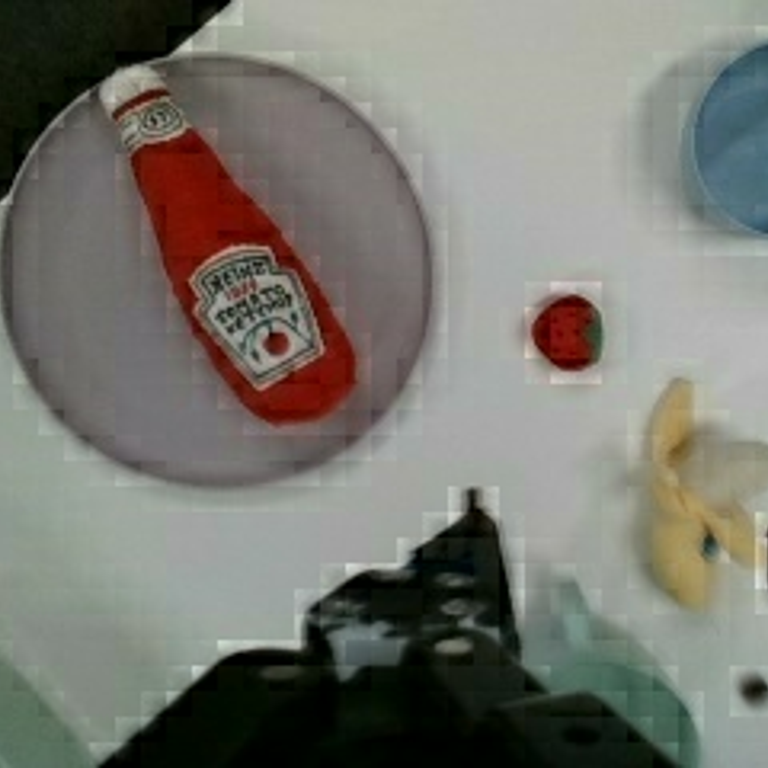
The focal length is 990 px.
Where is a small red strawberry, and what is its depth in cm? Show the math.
Pixel: (568, 331)
Opposite edges: (566, 296), (566, 369)
Size in pixels = 369 - 296 = 73 px
True size ≈ 4.4 cm
Distance from the camera = focal length × true size / size in pixels = 990 × 4.4 / 73 = 59.7 cm
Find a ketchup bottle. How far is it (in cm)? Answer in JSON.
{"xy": [228, 273], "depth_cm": 52.3}
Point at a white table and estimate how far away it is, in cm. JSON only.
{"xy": [526, 158], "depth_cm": 59.6}
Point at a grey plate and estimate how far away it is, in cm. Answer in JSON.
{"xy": [78, 350], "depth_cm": 57.2}
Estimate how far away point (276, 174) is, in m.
0.583
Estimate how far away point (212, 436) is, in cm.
57.7
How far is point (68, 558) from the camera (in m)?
0.582
